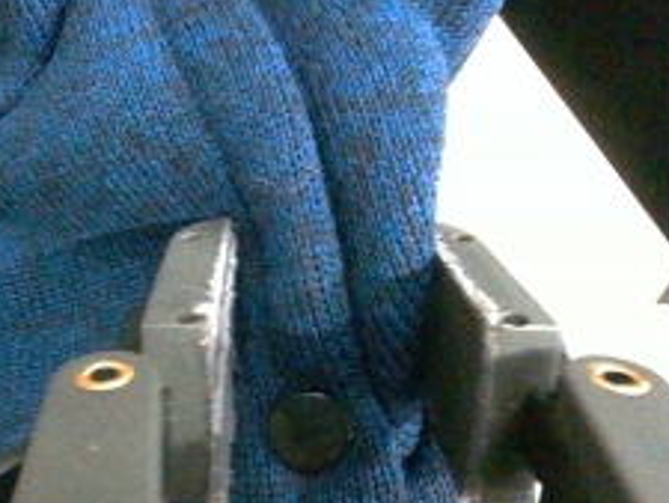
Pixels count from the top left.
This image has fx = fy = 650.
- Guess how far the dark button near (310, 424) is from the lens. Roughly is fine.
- The dark button near (310, 424) sits about 10 cm away.
